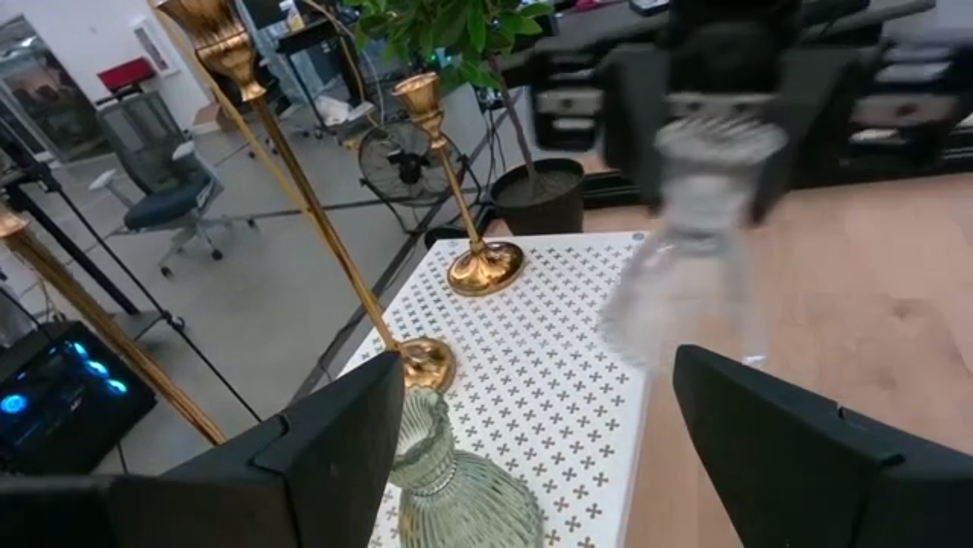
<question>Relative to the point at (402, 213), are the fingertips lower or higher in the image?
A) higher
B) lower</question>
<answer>B)</answer>
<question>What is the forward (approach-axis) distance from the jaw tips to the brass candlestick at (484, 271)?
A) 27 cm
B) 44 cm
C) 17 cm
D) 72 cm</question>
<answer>A)</answer>
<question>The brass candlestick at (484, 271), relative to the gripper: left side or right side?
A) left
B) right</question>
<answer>A)</answer>
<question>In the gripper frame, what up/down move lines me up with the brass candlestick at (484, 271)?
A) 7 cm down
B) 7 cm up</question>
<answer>A)</answer>
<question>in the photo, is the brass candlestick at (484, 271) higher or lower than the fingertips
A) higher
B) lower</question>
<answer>A)</answer>
